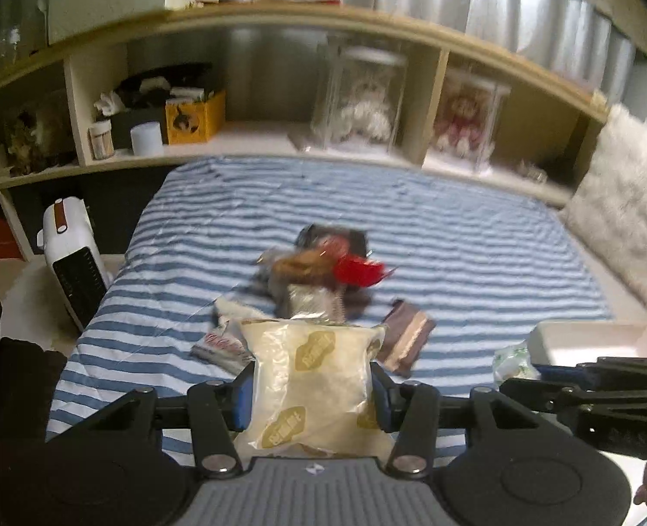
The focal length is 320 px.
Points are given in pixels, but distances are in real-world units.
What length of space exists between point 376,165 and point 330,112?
5.30 inches

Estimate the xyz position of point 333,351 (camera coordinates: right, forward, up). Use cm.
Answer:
(0.4, 13.3, -3.7)

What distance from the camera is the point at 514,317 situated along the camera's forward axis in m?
0.373

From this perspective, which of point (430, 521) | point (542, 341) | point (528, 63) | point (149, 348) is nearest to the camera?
point (430, 521)

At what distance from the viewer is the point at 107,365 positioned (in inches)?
9.07

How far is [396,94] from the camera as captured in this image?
0.564 m

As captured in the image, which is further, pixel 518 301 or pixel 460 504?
pixel 518 301

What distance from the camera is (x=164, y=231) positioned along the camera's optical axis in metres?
0.378

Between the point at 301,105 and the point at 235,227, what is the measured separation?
1.755 feet

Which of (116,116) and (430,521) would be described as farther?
(116,116)

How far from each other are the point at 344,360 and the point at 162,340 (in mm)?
205

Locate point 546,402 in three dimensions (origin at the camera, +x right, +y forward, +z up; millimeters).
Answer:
(127, 137, -74)

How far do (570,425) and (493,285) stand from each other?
316 millimetres

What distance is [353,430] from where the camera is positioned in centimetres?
11.1

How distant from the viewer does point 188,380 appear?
0.238m

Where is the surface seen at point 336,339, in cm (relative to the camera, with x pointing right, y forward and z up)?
(0.6, 13.7, -3.3)

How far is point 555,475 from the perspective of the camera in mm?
42

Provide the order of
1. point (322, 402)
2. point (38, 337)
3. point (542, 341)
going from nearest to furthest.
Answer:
point (322, 402), point (542, 341), point (38, 337)

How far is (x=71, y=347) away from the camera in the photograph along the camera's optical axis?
489 millimetres

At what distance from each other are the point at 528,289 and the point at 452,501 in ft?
1.528

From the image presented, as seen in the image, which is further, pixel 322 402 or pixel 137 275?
pixel 137 275

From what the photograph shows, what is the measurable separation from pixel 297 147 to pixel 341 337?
541 mm

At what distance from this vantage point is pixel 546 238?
51.7 centimetres
